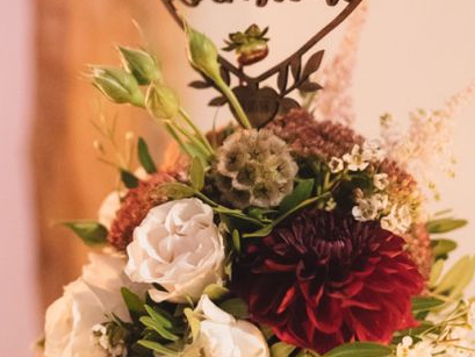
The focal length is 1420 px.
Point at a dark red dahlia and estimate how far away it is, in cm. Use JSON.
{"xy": [329, 281], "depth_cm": 54.5}
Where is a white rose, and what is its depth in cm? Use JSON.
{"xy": [84, 318], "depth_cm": 57.1}
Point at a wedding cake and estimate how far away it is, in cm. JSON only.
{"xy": [270, 269], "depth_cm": 55.4}
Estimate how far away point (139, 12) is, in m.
0.777
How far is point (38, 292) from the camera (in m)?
0.785
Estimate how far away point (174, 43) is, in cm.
78.1
